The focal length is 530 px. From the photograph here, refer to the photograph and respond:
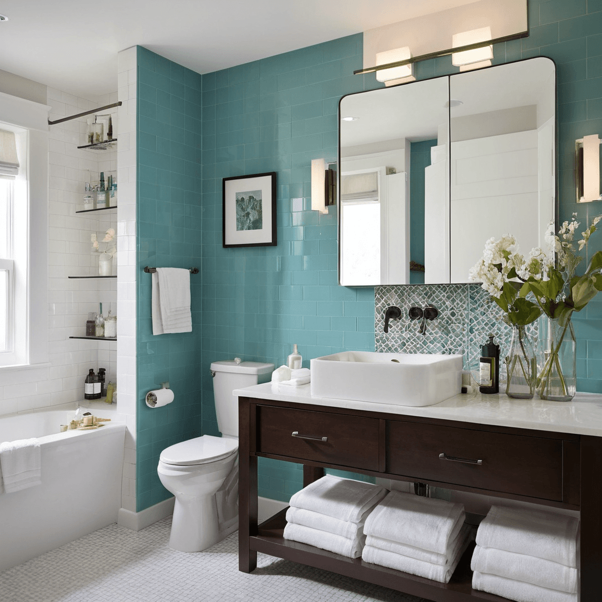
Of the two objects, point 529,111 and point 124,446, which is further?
point 124,446

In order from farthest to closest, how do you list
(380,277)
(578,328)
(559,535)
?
(380,277) > (578,328) > (559,535)

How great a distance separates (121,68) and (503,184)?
2.22 metres

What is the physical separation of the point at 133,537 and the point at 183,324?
3.94 feet

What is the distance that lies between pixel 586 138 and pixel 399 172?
32.5 inches

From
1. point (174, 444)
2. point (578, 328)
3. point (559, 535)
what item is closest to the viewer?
point (559, 535)

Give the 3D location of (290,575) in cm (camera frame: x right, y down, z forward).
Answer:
(-5, 127, 247)

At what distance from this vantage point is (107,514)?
3.03 metres

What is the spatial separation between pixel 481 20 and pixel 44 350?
3.19m

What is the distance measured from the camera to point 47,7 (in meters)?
2.57

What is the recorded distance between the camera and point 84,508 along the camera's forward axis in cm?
290

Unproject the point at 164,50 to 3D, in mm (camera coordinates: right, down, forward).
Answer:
(-790, -1445, 3080)

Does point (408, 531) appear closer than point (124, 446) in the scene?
Yes

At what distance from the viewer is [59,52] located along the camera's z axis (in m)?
3.07

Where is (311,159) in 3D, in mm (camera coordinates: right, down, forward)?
(61, -793, 2988)

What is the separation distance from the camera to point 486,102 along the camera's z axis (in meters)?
2.47

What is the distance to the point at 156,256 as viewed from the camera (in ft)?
10.3

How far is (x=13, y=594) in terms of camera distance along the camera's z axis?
7.59 ft

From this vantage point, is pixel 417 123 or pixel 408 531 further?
pixel 417 123

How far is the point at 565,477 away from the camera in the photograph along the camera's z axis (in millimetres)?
1796

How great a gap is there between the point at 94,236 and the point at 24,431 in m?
1.30

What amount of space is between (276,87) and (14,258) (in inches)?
78.4

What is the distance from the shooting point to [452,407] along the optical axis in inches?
81.1
